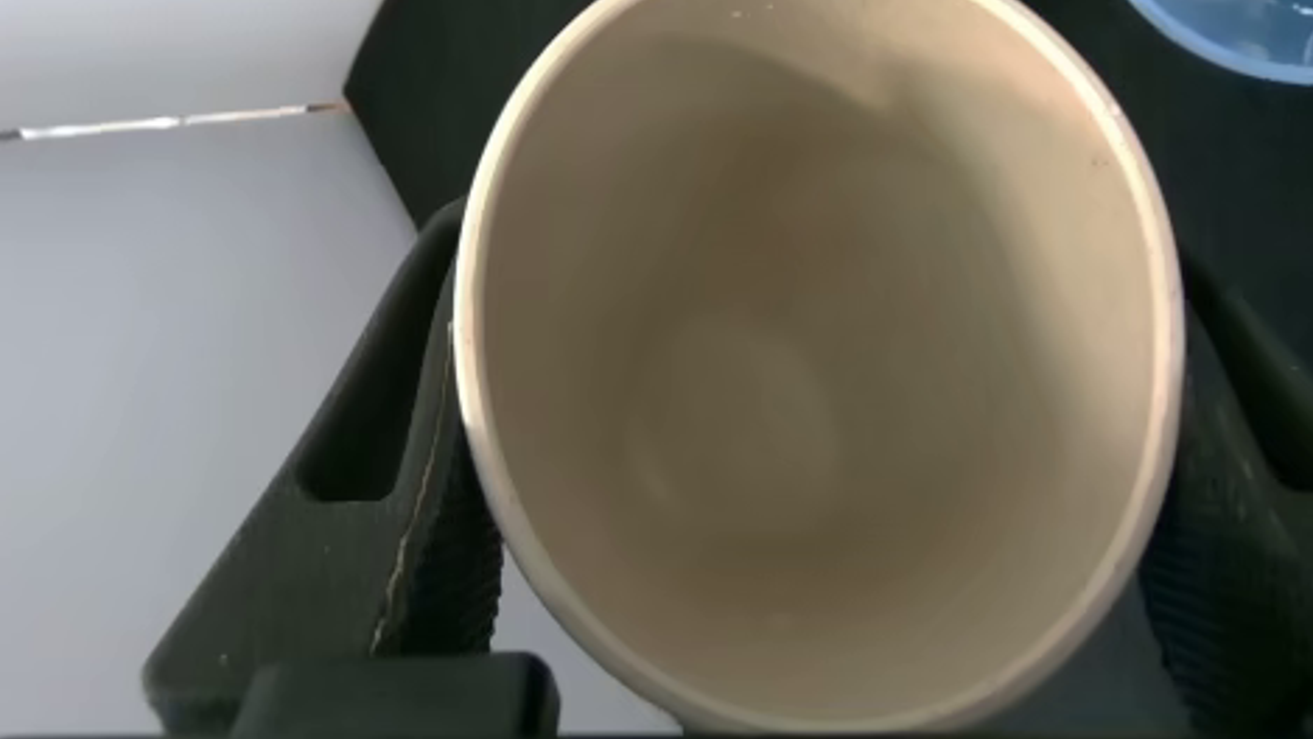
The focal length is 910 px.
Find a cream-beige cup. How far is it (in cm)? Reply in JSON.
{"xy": [732, 337], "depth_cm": 13.6}
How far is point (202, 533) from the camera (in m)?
0.376
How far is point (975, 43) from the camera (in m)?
0.092
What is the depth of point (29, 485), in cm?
35.3
